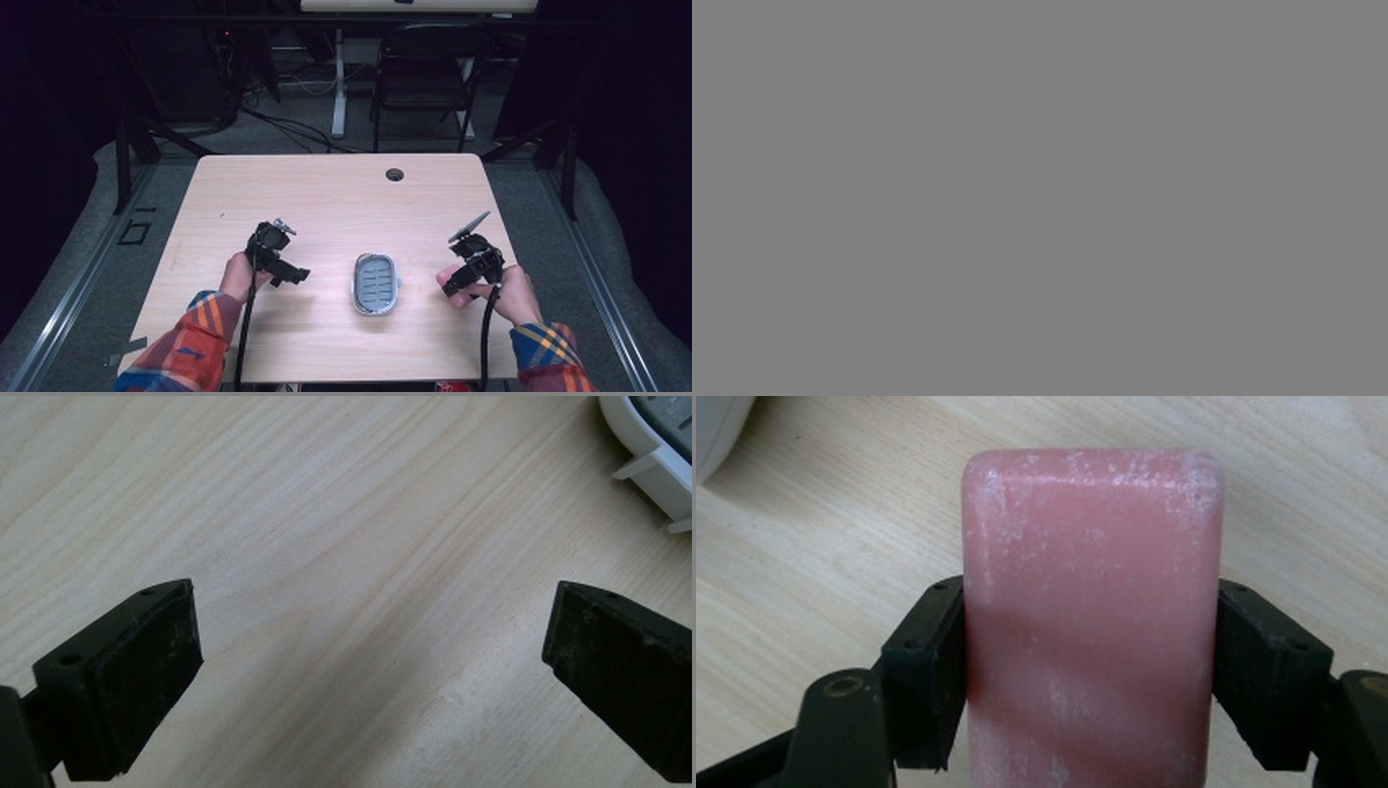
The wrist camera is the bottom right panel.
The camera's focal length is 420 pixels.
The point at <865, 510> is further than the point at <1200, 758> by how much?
The point at <865, 510> is 2.9 inches farther back.

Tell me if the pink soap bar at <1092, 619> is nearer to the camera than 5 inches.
Yes.

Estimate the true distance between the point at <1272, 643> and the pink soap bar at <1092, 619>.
Straight line: 1.2 inches.

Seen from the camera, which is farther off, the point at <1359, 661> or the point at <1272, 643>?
The point at <1359, 661> is further away.

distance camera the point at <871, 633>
Somewhere near 6.5 inches.

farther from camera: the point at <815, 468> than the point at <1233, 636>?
Yes.

